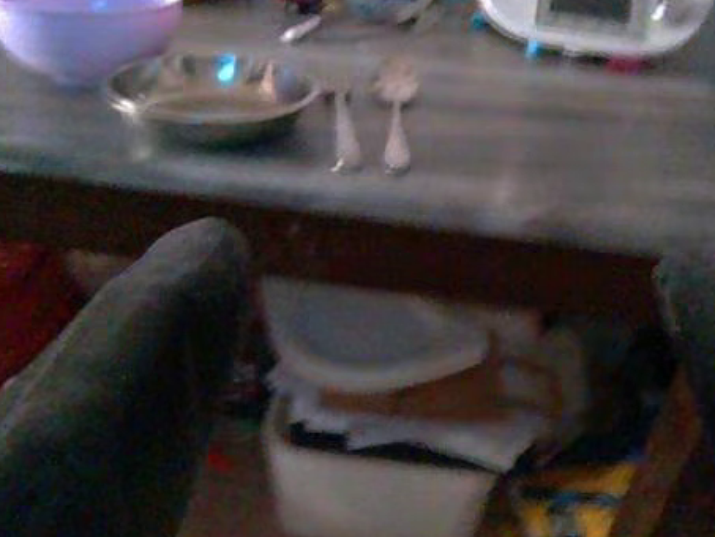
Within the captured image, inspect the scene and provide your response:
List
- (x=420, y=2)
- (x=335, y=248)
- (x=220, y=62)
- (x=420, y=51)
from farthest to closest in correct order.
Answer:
(x=420, y=2) > (x=420, y=51) > (x=220, y=62) > (x=335, y=248)

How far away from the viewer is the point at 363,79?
0.535m

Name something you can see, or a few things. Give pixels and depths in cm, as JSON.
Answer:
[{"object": "fork", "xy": [346, 120], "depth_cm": 44.8}, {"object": "spoon", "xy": [396, 111], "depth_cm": 47.3}]

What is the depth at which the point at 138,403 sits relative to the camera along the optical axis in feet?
0.220

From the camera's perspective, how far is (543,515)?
899 mm

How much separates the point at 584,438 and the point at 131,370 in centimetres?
92.0

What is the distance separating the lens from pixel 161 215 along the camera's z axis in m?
0.389

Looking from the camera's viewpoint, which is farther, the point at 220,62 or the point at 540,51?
the point at 540,51

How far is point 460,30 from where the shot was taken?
2.367 ft

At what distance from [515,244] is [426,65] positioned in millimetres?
292

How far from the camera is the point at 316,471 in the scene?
2.857ft

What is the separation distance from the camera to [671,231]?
14.17 inches

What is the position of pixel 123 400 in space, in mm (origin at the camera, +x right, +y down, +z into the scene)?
(-23, 13, 65)

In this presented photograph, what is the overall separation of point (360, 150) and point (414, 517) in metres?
0.644

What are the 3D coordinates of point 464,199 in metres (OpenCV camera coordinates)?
(0.063, -0.041, 0.374)

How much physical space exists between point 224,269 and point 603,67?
0.664 metres

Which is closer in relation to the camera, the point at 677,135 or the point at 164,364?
the point at 164,364

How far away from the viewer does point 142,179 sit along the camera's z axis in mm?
380
